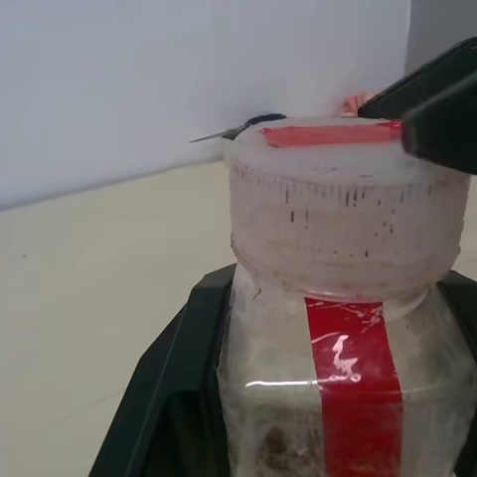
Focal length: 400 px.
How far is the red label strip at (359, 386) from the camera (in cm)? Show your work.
Physical span ≈ 1.2 cm
Endpoints: (319, 391), (399, 382)
Apparent span = sqrt((399 - 319)^2 + (391 - 382)^2) = 81 px
Distance from the camera = focal length * physical span / apparent span = 400 * 1.2 / 81 = 5.9 cm
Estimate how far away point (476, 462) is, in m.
0.062
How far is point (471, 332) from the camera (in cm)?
6.5
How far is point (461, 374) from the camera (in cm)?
6.1
